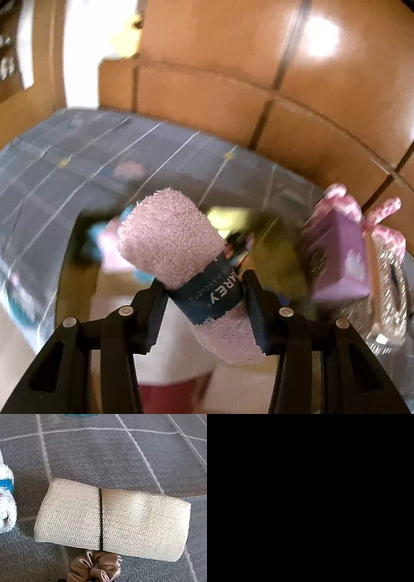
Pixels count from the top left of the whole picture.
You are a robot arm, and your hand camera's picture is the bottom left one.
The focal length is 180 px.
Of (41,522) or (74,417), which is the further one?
(74,417)

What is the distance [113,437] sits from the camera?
21.2 centimetres

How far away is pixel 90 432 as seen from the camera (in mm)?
208

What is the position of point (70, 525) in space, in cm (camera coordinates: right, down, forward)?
(-2.0, 1.6, 11.0)

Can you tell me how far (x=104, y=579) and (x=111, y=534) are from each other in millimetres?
29

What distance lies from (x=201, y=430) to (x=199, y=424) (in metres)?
0.026

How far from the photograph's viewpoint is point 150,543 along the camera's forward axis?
11.7 cm

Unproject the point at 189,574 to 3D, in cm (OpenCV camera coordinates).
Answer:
(7.9, 6.4, 14.2)

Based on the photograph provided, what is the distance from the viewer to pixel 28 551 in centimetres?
12.2

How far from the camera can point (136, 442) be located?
21.7 centimetres

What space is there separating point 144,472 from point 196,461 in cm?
10.0

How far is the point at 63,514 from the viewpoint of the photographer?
0.110 meters

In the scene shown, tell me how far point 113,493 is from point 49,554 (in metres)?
0.063

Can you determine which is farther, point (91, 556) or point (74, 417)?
point (74, 417)

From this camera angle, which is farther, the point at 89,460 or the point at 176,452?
the point at 176,452

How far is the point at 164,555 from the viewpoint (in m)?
0.120

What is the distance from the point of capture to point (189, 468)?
220 millimetres
